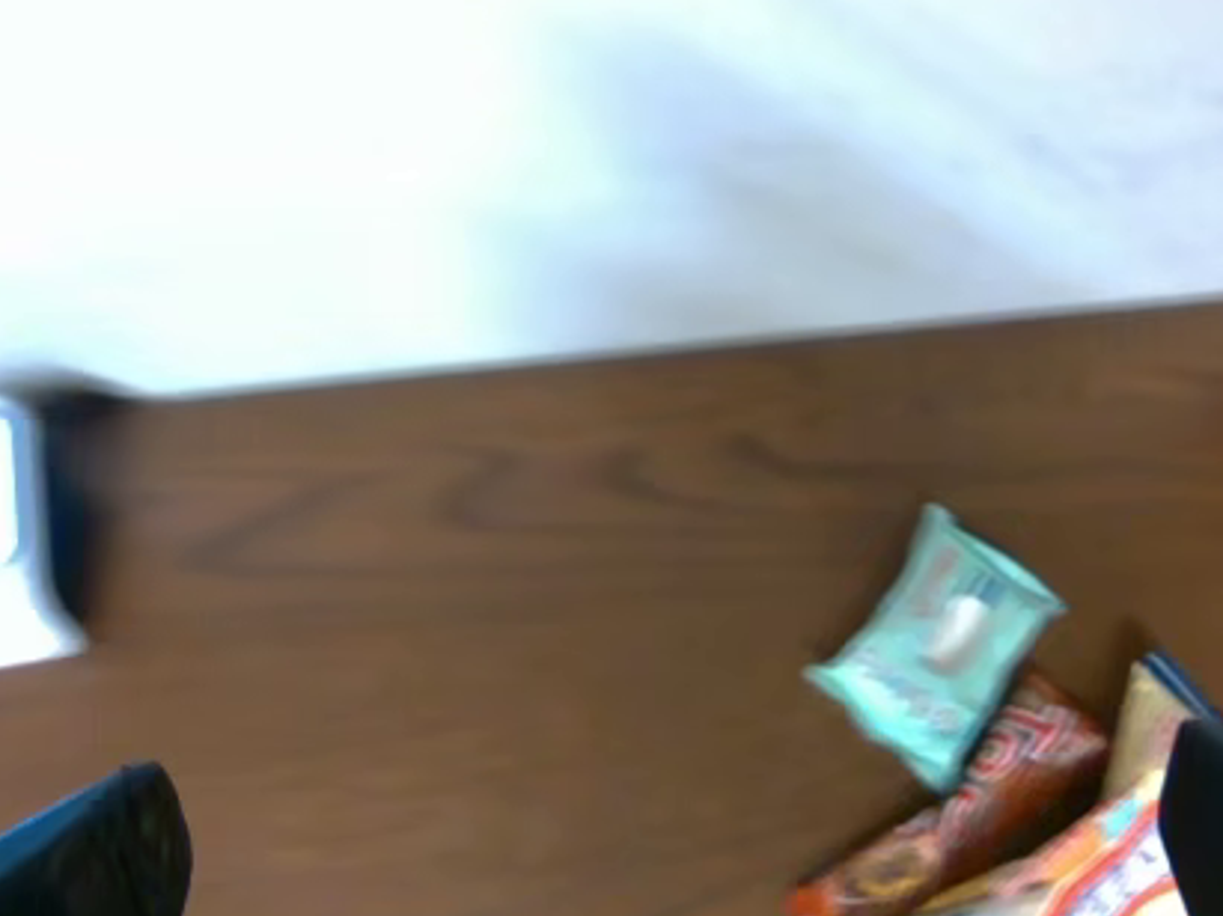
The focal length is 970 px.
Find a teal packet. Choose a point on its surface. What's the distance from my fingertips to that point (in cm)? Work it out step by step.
Where the fingertips would meet: pixel (643, 829), depth: about 9.5 cm
Teal packet: pixel (915, 676), depth: about 47.8 cm
Ahead = object depth - fingertip depth = 47.8 - 9.5 = 38.3 cm
Right of the fingertips: about 13.3 cm
Down from the fingertips: about 6.5 cm
Total distance = sqrt(ahead^2 + right^2 + down^2) = sqrt(38.3^2 + 13.3^2 + 6.5^2) = 41.1 cm
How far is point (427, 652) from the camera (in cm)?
51.0
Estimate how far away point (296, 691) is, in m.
0.50
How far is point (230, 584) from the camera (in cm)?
52.9
